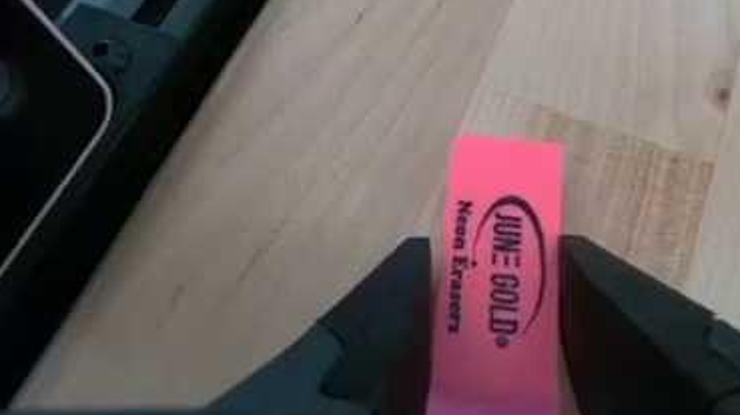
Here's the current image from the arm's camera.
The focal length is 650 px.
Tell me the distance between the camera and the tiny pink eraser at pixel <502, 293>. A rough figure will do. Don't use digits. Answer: four inches
